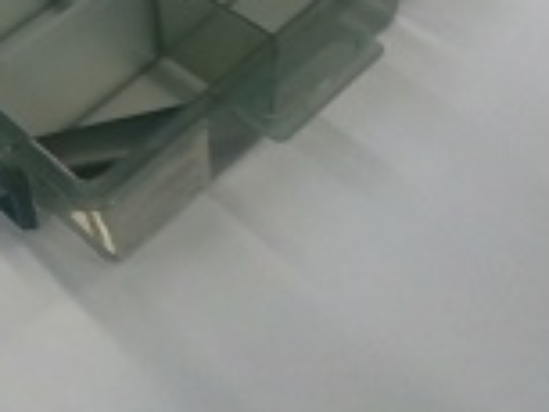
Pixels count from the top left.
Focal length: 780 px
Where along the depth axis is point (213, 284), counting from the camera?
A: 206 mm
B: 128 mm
A
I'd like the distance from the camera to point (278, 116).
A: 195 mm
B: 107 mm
A
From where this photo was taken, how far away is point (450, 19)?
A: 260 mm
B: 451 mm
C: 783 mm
A
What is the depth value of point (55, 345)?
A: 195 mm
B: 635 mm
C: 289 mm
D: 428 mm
A
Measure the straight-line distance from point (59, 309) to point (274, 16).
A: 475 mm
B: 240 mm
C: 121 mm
C
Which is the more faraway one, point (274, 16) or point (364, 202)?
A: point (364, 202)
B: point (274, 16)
B
